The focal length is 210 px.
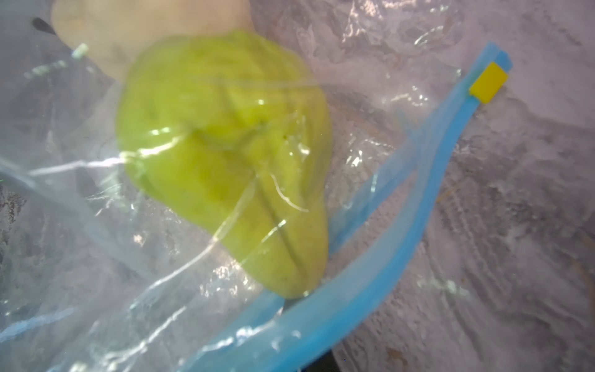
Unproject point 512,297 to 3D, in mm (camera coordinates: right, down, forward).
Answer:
(86, 43, 83)

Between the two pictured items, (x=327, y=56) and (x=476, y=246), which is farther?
(x=327, y=56)

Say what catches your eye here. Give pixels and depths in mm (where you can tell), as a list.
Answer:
- yellow slider (487, 81): 89 mm
- green pear (225, 154)
- blue zip strip (425, 201): 95 mm

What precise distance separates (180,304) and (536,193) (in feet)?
0.59

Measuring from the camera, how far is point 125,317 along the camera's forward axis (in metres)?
0.13

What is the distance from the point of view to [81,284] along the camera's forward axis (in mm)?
144

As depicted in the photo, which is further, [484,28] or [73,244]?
[73,244]

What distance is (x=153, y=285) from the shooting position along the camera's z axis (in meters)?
0.13

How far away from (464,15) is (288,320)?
0.15m

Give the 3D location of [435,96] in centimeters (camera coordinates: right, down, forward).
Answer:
(6.5, -3.8, 9.8)

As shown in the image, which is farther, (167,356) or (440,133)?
(167,356)

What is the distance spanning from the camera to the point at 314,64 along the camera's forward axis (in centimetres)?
11.6

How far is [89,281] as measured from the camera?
0.467 feet

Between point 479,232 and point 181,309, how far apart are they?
6.16 inches

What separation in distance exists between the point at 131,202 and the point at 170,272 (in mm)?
53

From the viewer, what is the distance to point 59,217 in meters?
0.16

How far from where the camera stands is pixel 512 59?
0.09 metres

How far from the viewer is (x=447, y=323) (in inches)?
3.45
